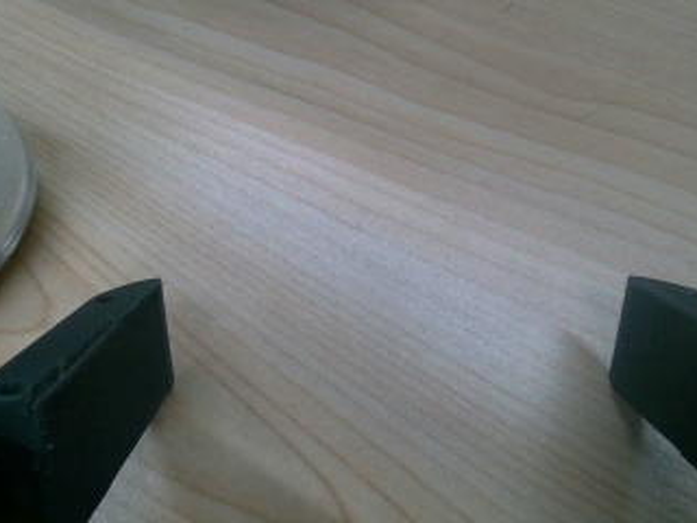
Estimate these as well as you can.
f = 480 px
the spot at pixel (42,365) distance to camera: 6.2 centimetres
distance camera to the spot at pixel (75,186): 15.4 centimetres
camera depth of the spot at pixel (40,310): 13.3 centimetres
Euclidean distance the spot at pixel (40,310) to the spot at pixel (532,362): 13.8 centimetres
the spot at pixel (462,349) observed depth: 12.8 centimetres
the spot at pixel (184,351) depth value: 12.8 centimetres
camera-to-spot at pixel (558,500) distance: 11.1 centimetres
